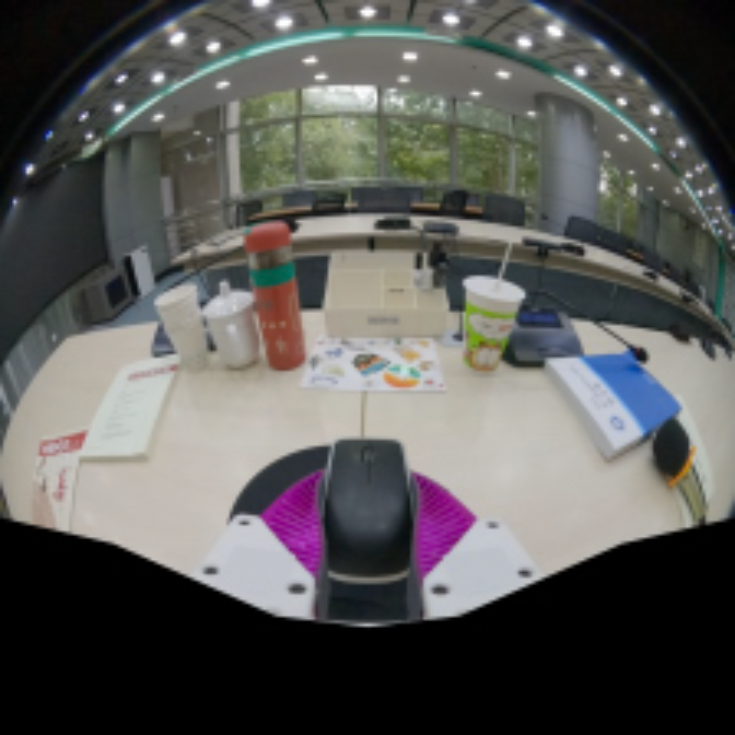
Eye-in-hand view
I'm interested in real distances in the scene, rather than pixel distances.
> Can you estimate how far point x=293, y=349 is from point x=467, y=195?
The distance is about 271.8 centimeters.
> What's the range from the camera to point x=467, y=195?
The depth is 230.9 centimeters.
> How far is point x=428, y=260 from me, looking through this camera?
About 50.8 centimeters from the camera.
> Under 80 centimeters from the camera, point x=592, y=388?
Yes.
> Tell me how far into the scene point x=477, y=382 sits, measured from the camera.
Maybe 41.5 centimeters.
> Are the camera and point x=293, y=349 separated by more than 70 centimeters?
No.
